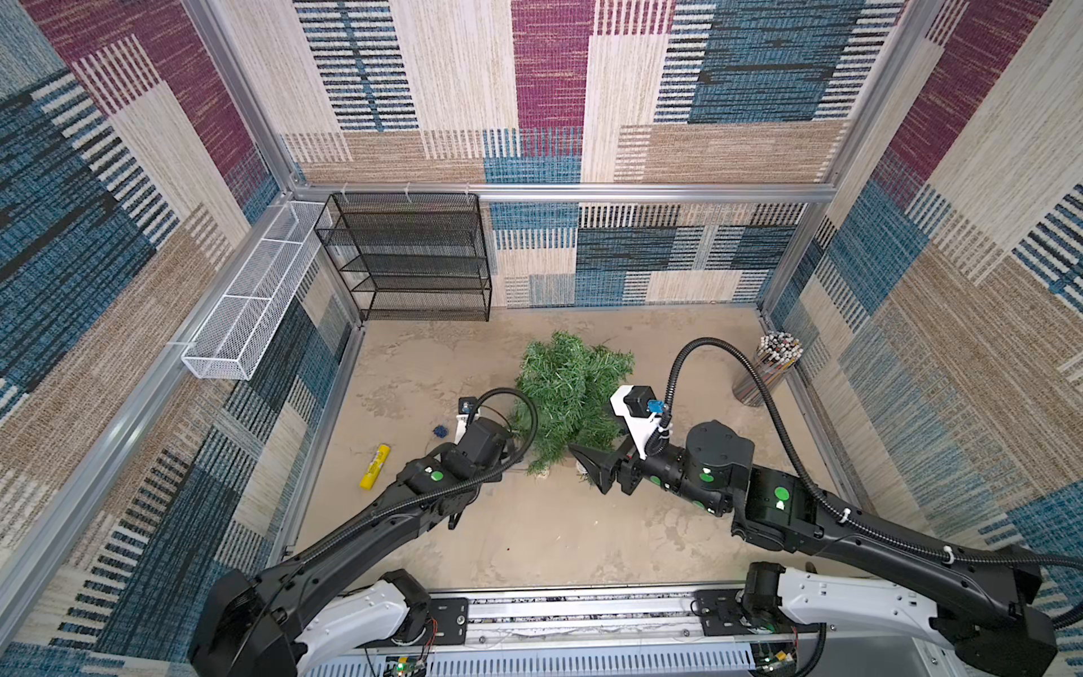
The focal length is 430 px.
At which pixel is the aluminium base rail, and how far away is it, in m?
(500, 634), 0.739 m
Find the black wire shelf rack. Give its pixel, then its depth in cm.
(399, 256), 113.1 cm
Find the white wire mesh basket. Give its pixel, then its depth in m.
(229, 346), 0.709 m
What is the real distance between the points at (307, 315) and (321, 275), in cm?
12.4
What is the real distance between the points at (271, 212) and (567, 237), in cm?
65.9
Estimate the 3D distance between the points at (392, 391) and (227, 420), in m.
0.358
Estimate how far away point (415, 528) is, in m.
0.520
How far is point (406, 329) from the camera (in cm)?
120.1
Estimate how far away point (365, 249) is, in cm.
110.7
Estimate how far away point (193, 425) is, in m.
0.692
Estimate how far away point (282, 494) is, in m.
0.914
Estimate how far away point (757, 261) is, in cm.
116.2
